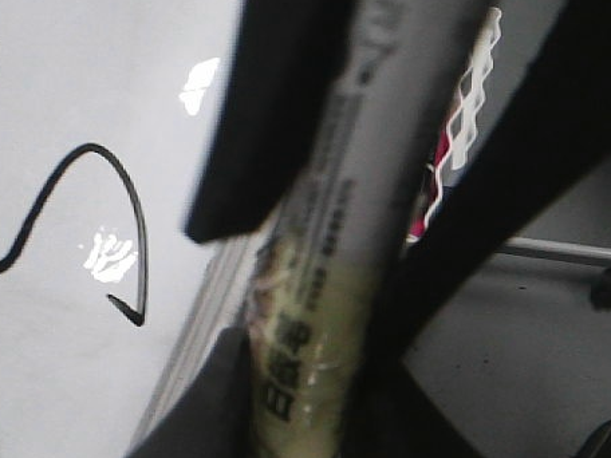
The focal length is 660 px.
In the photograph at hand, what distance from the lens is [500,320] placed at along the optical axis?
1.152 m

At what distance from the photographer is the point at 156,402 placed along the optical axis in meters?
0.245

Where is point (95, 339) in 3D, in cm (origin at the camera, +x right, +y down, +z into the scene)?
(-7.5, 3.9, 24.1)

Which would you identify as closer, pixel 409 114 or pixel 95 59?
pixel 409 114

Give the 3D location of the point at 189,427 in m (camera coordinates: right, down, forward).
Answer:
(-0.014, 0.024, 0.082)

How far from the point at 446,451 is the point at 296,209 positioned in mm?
35

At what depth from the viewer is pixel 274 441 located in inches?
3.88

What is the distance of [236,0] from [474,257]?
265 mm

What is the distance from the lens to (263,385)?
0.097m

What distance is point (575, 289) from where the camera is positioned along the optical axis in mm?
1149

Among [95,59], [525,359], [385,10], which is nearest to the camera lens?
[385,10]

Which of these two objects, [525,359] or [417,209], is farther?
[525,359]

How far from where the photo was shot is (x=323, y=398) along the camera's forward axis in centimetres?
9.5

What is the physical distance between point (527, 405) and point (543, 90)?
1.090 metres

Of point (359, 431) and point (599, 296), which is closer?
point (359, 431)

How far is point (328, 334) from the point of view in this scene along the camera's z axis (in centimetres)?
9.2

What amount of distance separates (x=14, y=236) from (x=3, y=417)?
61 millimetres

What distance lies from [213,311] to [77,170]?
0.076 metres

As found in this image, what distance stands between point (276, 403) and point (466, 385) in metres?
1.070

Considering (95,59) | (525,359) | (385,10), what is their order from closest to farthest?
(385,10) → (95,59) → (525,359)

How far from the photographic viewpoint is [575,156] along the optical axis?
0.072m

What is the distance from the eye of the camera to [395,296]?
0.286 feet

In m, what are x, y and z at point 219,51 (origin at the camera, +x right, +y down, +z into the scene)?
(-0.040, -0.082, 0.301)
